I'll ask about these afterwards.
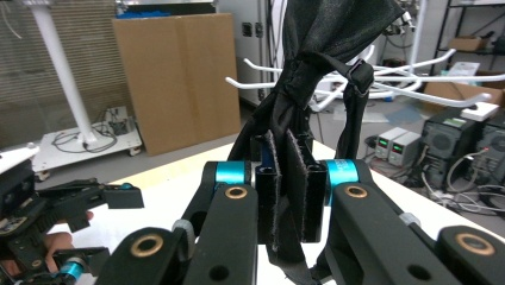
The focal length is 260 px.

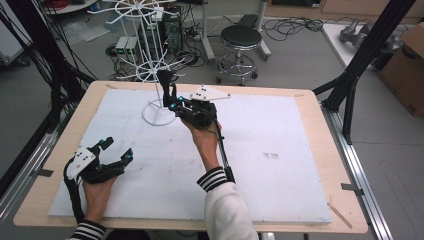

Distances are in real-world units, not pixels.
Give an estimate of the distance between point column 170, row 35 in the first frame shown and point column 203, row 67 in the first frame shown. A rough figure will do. Around 28 cm
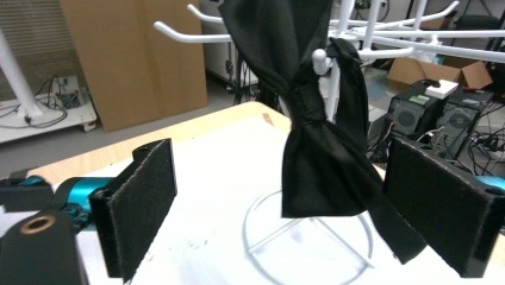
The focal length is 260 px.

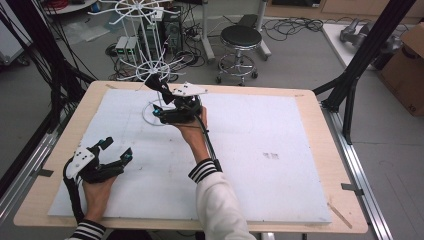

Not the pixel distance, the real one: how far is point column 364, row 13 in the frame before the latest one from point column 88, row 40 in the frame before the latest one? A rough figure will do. Around 280 cm
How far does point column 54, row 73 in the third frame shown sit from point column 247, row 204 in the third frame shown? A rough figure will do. Around 231 cm
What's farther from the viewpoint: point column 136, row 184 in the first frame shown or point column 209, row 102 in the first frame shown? Point column 209, row 102 in the first frame shown
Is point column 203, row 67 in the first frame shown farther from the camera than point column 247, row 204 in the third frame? Yes
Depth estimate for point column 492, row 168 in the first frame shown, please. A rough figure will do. Around 131 cm
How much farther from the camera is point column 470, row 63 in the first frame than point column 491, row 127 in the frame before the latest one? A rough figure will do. 35 cm
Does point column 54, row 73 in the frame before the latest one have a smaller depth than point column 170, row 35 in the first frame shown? No
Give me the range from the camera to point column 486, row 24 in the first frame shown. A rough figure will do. Around 246 cm
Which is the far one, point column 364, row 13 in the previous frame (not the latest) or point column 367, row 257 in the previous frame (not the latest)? Point column 364, row 13 in the previous frame (not the latest)
